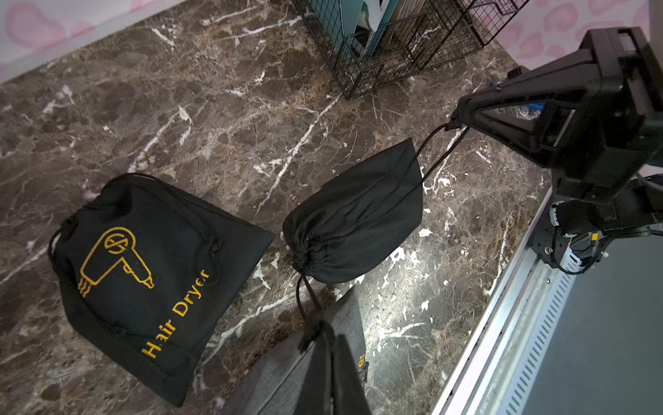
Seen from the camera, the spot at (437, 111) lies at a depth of 0.505 m.
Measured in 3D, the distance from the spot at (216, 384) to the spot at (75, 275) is 0.187 m.
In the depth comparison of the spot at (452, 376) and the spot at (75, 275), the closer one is the spot at (75, 275).
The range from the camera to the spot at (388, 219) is 0.315 m.
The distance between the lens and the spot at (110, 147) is 0.331 m.
